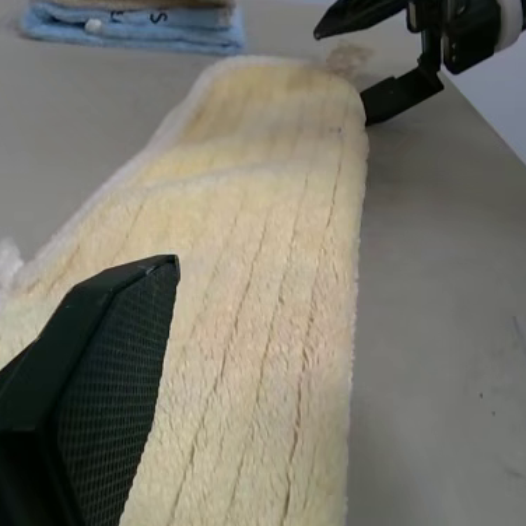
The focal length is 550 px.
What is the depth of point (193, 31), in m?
0.401
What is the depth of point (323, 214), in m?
0.236
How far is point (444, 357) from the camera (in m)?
0.183
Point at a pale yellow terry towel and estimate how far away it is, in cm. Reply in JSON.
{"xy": [249, 181], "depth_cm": 24.8}
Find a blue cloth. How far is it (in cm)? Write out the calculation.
Position in the image: (206, 31)
Opposite edges: (20, 23), (243, 32)
Span in the image = √((243 - 20)² + (32 - 23)²) = 223 px
Real span ≈ 15.8 cm
Distance = focal length · real span / span in the image = 550 · 15.8 / 223 = 39.0 cm
